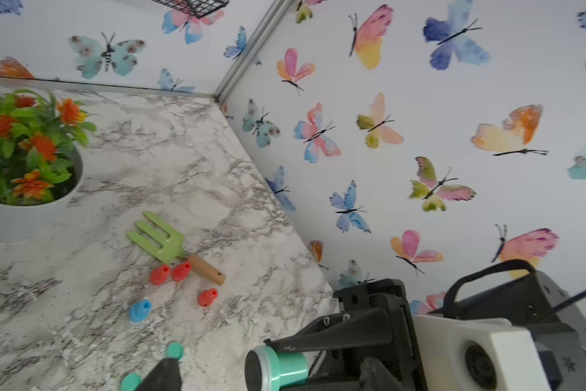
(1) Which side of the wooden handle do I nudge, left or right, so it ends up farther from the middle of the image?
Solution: right
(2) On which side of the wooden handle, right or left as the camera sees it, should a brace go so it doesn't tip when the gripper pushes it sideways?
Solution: left
